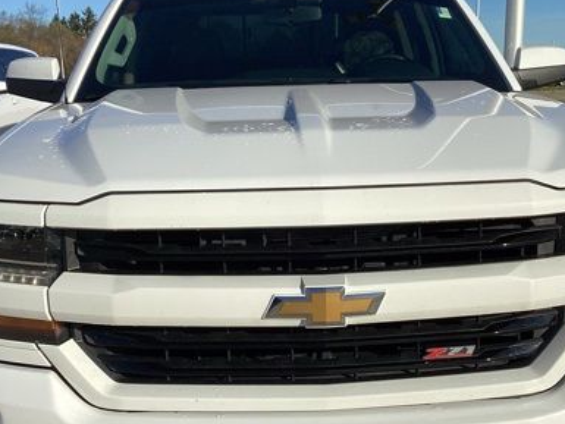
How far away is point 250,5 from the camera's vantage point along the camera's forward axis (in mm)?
3801

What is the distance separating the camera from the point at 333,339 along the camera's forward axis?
6.68 ft

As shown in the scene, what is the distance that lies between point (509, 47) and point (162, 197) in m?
12.8

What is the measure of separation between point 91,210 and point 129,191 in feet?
0.34

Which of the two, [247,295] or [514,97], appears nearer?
[247,295]

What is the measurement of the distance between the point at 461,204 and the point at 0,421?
1291 mm

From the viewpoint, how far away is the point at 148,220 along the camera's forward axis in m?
1.97

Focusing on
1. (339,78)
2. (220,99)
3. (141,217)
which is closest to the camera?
(141,217)

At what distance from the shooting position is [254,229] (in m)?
1.98

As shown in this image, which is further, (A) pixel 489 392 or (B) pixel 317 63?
(B) pixel 317 63

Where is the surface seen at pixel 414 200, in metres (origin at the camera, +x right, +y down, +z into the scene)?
(0.33, -0.03, 1.99)

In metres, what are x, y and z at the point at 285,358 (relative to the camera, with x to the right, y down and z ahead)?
(0.01, 0.38, 2.07)

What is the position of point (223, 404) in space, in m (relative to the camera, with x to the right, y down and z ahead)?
(-0.15, 0.49, 2.02)

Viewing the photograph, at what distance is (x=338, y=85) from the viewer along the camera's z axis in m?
3.22

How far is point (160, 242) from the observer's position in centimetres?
203

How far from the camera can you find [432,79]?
3427 mm

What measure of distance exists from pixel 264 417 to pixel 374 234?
54cm

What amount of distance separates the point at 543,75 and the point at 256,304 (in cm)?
250

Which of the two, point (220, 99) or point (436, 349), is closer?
point (436, 349)

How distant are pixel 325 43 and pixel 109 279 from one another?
200 centimetres

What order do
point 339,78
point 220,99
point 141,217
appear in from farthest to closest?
point 339,78, point 220,99, point 141,217

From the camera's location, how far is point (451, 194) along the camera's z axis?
2004 mm

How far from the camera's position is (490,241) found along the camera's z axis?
2057 mm
